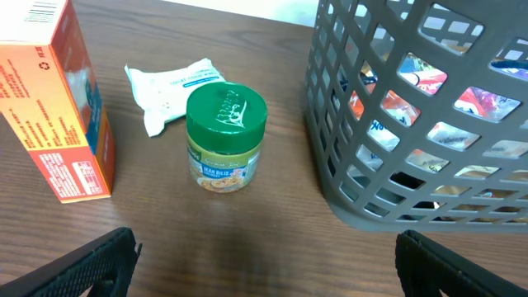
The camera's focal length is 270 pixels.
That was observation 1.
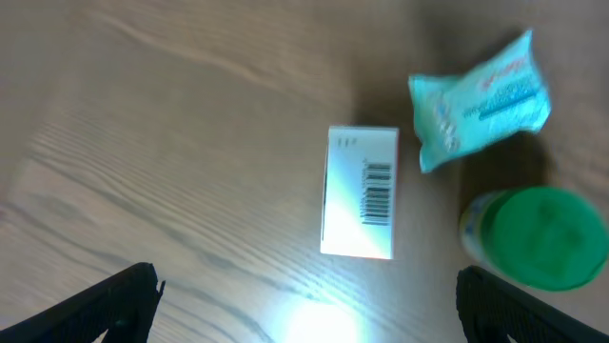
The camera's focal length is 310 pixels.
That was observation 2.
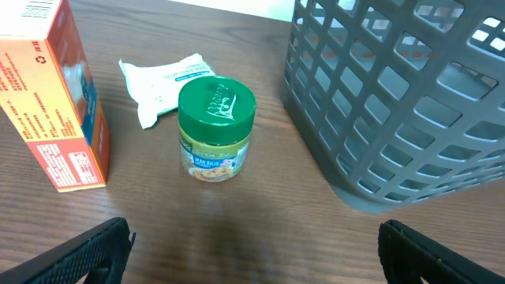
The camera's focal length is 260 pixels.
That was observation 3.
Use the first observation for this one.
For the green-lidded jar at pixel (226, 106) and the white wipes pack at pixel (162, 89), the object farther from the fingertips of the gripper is the white wipes pack.
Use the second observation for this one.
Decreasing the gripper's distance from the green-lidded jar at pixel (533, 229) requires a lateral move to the right.
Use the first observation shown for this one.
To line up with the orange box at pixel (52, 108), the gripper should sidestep left.
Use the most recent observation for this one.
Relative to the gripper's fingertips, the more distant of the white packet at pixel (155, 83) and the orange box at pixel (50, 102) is the white packet.
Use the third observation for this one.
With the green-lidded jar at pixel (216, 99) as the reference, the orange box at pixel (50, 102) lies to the left in the picture.
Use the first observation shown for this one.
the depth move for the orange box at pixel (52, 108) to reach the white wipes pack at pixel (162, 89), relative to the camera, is farther
